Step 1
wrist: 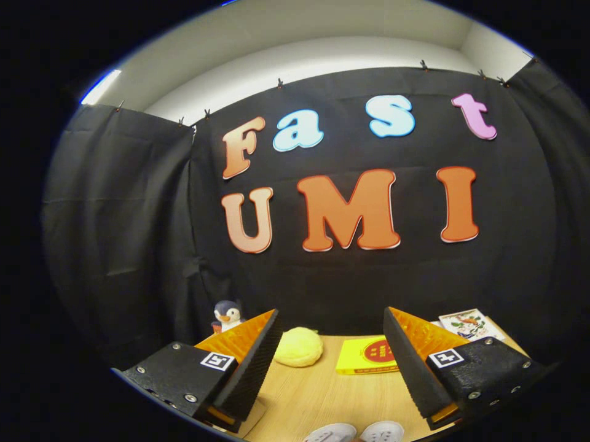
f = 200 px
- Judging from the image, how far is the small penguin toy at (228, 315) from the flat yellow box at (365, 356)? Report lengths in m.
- approximately 0.47 m
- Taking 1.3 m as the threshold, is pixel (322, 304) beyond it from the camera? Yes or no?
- no
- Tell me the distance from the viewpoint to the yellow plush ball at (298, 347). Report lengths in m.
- approximately 0.47 m
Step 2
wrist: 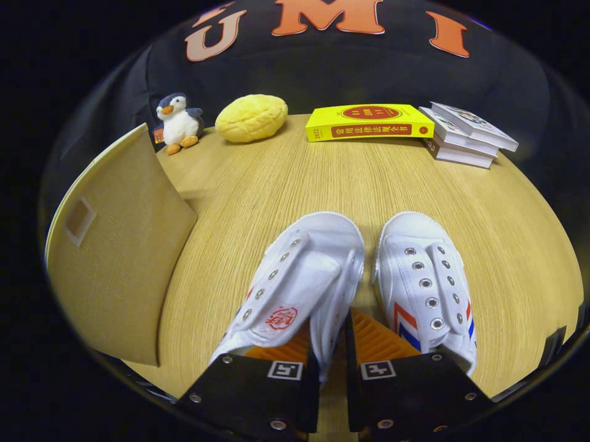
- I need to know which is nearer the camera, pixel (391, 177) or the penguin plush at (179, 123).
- pixel (391, 177)
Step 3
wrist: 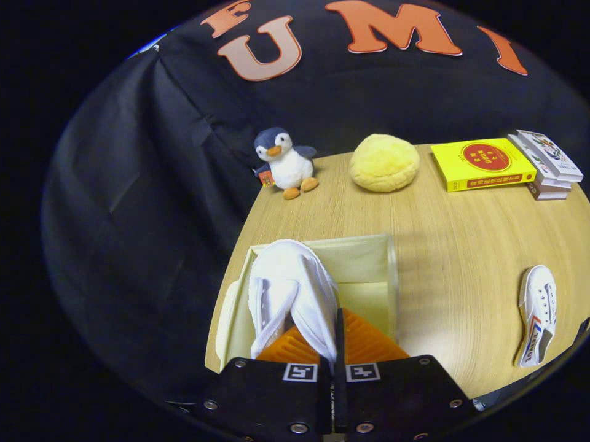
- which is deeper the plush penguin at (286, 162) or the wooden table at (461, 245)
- the plush penguin
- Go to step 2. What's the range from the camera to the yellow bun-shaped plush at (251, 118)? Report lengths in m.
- approximately 0.37 m
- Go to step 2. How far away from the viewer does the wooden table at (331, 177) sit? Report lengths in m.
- approximately 0.30 m
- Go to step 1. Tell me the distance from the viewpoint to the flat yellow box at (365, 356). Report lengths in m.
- approximately 0.41 m
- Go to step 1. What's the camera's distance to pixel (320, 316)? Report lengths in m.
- approximately 0.74 m
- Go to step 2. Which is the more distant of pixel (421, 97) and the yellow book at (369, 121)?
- pixel (421, 97)
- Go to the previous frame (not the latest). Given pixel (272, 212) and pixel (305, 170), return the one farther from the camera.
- pixel (305, 170)
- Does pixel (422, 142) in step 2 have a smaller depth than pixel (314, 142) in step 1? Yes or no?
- yes
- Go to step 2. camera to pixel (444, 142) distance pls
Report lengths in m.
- approximately 0.28 m
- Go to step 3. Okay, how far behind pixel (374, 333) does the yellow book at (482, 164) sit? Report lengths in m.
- approximately 0.21 m
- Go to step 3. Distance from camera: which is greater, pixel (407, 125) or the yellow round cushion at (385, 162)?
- pixel (407, 125)
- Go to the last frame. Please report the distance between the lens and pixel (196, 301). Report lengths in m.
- approximately 0.69 m
